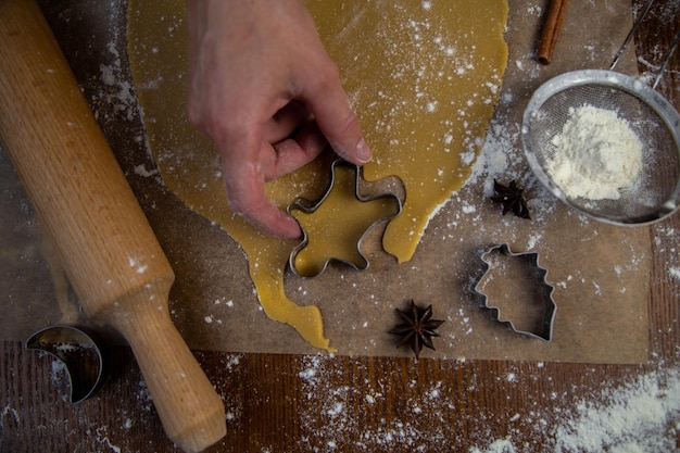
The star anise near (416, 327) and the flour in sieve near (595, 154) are 15.2 centimetres apart.
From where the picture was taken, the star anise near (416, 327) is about 43.1 centimetres away.
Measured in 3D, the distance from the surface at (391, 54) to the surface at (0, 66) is 24.3 centimetres.
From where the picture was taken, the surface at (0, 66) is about 41.5 centimetres away.
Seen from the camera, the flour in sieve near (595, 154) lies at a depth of 41.8 centimetres.
